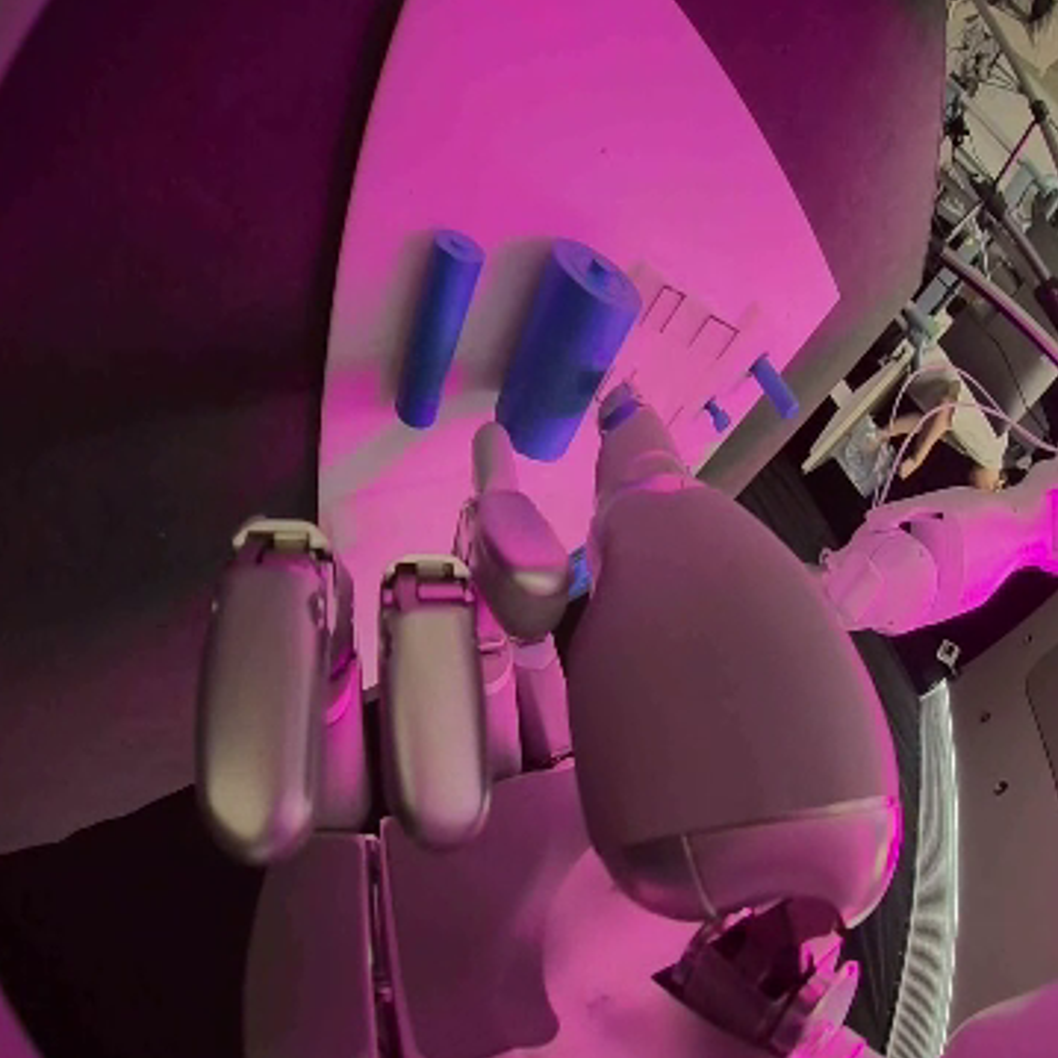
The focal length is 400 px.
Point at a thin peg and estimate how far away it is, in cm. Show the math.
Pixel: (440, 325)
Endpoints: (405, 422), (463, 236)
Span in the image = √((463 − 405)² + (422 − 236)²) = 195 px
Physical span ≈ 4.9 cm
Depth = focal length × physical span ÷ span in the image = 400 × 4.9 ÷ 195 = 10.1 cm
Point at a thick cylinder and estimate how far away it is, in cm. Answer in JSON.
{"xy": [570, 346], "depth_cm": 11.4}
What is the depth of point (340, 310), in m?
0.09
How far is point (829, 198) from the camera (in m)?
0.18
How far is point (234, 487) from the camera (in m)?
0.10
